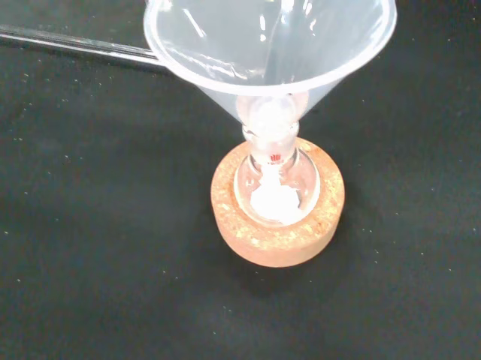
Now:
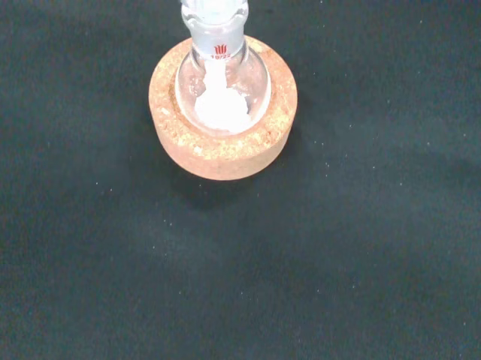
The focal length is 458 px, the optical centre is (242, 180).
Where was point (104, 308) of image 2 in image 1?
out of view
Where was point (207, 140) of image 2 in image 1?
[263, 232]
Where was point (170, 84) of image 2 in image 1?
[230, 182]
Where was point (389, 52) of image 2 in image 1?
[430, 143]
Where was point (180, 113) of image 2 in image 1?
[238, 208]
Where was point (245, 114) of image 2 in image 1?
[296, 208]
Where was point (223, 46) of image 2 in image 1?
[278, 155]
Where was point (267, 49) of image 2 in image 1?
[315, 148]
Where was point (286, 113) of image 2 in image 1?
[335, 205]
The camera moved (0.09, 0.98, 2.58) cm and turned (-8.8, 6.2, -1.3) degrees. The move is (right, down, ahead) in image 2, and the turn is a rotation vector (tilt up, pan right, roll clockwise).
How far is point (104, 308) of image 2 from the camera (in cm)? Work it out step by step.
In image 1: out of view, so can't triangulate
Estimated depth ≈ 23.0 cm
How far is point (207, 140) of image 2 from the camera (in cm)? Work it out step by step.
In image 1: (263, 232)
Lens distortion: small
With the camera's turn undone = (263, 232) rotated by (8.8, -6.2, 1.3) degrees = (213, 161)
Parallax in y = 161 − 140 = 21 px
Pixels from centre = 161 − 180 = -19 px
Depth = (focal length × move down − pixels from centre × move ahead) / parallax = (458 × 0.98 − (-19) × 2.58) / 21 = (448.84 − (-49.02)) / 21 = 497.86 / 21 = 23.7 cm
